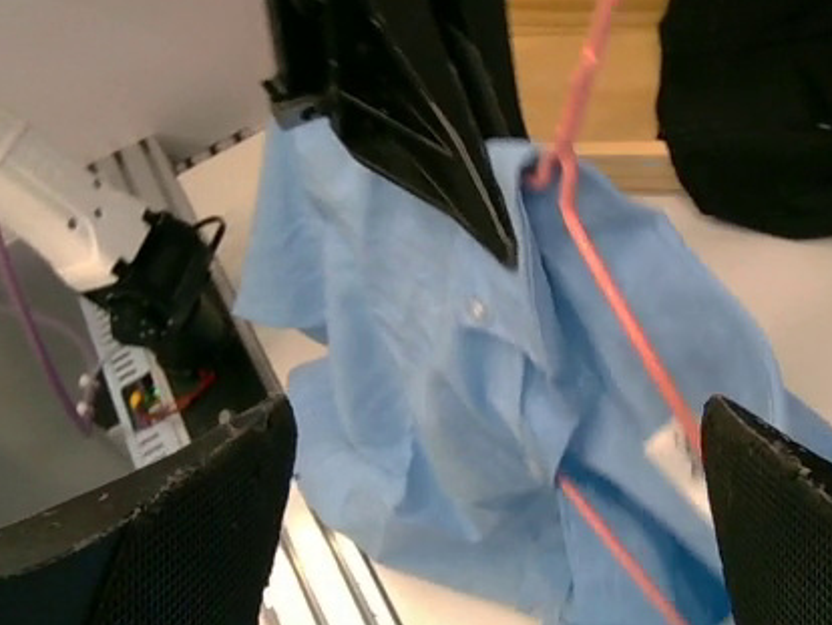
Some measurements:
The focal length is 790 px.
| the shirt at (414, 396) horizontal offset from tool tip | Left 40 mm |
